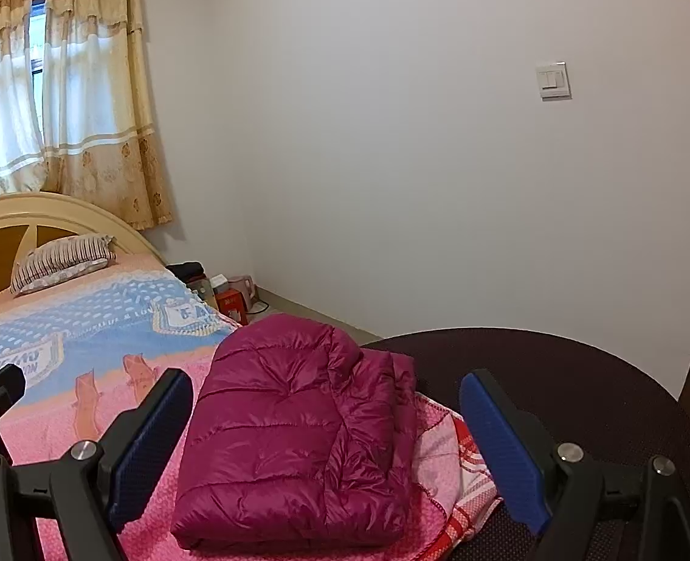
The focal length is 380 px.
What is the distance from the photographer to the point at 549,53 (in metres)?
0.92

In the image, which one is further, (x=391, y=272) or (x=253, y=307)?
(x=253, y=307)

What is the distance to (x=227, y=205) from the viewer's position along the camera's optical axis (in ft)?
7.90

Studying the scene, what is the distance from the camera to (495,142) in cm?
117.2

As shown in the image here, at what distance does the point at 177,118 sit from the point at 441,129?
1.73 metres

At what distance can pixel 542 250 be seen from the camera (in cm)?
117.1

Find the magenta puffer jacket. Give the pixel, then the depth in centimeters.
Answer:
[297, 428], 34.1 centimeters

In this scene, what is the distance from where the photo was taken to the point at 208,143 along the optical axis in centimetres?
225.4

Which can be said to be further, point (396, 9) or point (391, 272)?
point (391, 272)

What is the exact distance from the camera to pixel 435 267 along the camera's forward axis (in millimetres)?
1506

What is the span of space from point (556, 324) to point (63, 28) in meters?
3.03

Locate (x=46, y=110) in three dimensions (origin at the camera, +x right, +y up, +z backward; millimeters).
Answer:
(-1725, 987, -1493)

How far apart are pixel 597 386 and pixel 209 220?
236.4 centimetres

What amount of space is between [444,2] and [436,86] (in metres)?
0.35

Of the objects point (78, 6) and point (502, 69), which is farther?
point (78, 6)

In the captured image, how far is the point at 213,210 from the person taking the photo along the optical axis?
2355 millimetres

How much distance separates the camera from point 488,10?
0.99 metres

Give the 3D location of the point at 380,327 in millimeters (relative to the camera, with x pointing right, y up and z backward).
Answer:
(175, -229, -1811)
